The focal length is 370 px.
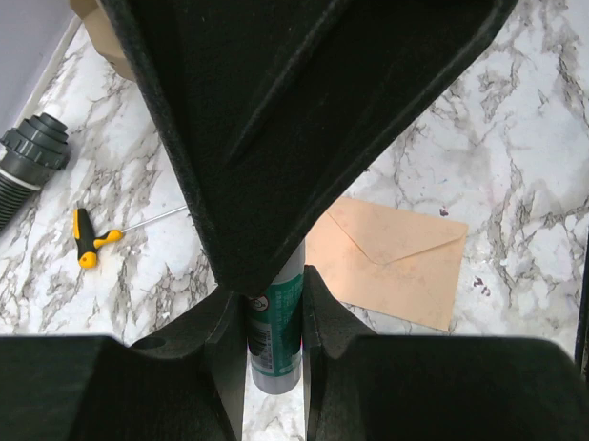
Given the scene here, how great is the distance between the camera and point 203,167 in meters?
0.08

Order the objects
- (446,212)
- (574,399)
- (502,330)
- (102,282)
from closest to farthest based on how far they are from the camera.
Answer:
(574,399), (502,330), (446,212), (102,282)

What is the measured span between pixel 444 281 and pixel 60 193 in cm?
47.4

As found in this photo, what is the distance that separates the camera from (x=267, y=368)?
0.421ft

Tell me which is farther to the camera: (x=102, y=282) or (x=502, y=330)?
(x=102, y=282)

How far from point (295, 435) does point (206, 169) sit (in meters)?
0.35

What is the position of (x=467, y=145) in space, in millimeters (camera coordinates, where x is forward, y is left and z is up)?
(420, -195, 85)

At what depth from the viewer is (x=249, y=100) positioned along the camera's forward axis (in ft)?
0.23

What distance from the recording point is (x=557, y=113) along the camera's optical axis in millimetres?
417

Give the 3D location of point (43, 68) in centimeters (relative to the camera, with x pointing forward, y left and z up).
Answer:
(54.7, 37.0, 22.5)

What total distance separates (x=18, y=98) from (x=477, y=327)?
0.66m

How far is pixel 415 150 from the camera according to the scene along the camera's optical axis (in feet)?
1.40

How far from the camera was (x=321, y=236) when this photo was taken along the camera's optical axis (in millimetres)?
410

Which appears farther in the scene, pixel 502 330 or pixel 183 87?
pixel 502 330

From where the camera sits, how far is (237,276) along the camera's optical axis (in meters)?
0.09

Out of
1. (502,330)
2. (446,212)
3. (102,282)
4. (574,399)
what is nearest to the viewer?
(574,399)

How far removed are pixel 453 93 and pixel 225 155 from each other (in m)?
0.44

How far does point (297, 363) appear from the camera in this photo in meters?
0.13

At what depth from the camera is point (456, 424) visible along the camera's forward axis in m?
0.03

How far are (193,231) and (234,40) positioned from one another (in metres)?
0.39

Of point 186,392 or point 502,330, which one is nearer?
point 186,392

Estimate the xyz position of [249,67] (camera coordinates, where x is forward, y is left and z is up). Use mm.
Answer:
(67, 8, 27)

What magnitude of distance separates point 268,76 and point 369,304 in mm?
342
